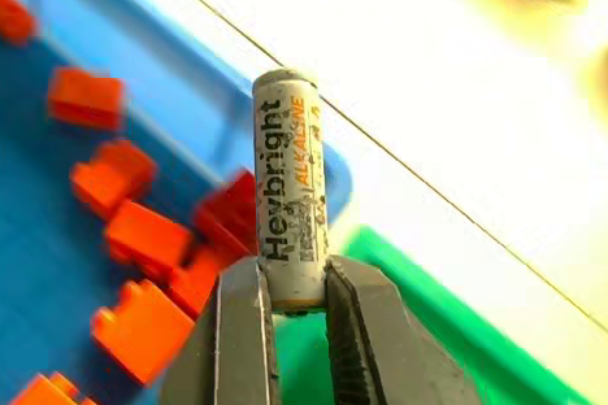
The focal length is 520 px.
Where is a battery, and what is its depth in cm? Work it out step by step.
Position in the image: (291, 217)
Endpoints: (285, 69), (295, 311)
Size in the image = √((295 - 285)² + (311 - 69)²) = 242 px
True size ≈ 4.8 cm
Distance = focal length · true size / size in the image = 520 · 4.8 / 242 = 10.3 cm
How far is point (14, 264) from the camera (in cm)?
20.8
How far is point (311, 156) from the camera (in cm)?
10.2
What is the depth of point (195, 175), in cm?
24.0
